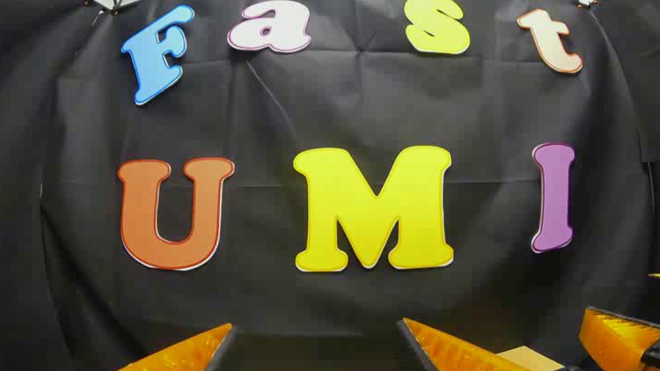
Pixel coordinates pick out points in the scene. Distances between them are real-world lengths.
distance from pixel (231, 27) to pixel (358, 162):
51.1 centimetres
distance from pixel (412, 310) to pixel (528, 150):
49.9 centimetres
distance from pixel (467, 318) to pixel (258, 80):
78.4 centimetres
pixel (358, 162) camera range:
58.6 centimetres
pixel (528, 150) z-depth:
58.5 centimetres
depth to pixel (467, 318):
56.4 centimetres
